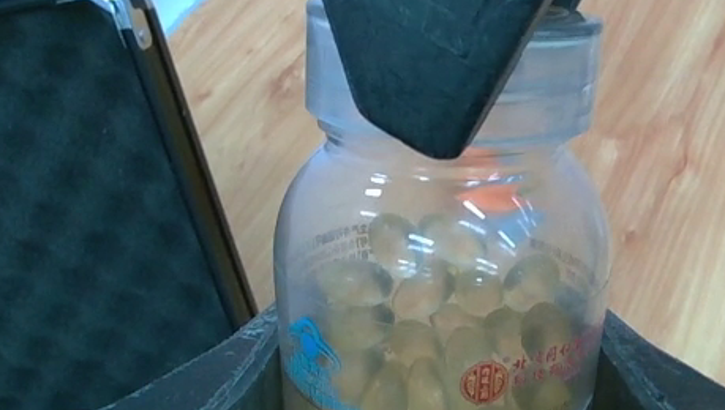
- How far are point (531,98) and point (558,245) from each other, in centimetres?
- 1.9 cm
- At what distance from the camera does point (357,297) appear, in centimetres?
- 8.6 cm
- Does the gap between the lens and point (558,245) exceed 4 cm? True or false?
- True
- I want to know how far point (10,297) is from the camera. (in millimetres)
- 341 mm
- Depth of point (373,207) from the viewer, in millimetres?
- 85 mm
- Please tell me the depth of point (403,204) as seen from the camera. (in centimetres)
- 8.4 cm
